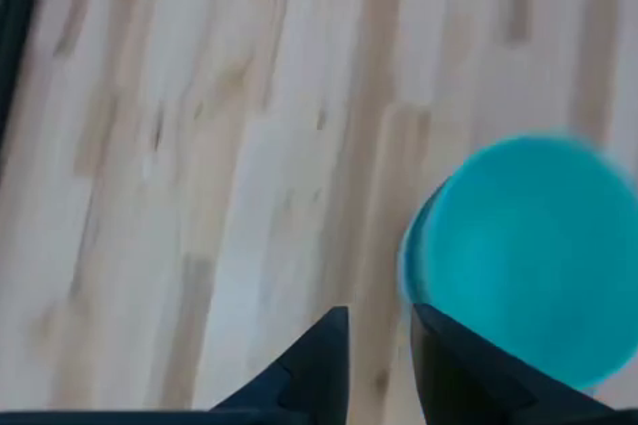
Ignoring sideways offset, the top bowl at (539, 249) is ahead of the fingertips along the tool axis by 18.0 centimetres.
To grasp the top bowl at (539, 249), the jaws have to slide right.
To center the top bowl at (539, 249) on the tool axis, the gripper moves 12.5 centimetres right and 4.6 centimetres down.
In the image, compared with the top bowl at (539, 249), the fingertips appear lower.
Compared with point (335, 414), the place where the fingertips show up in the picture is higher.
